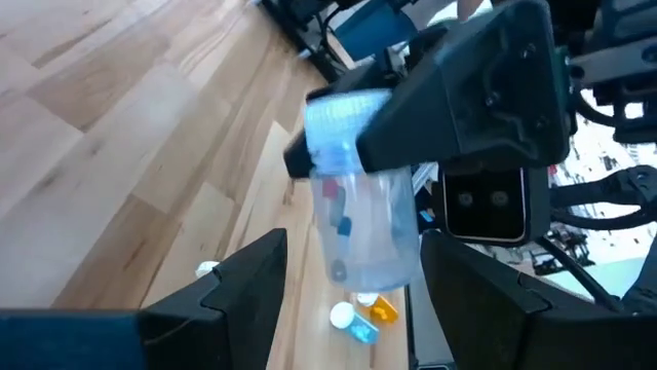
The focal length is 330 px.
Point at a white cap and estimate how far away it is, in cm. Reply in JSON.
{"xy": [343, 312], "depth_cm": 34.9}
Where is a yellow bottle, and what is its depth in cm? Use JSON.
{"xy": [384, 312], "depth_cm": 42.6}
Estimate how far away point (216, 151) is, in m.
0.314
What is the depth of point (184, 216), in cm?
26.1
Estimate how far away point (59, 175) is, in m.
0.202
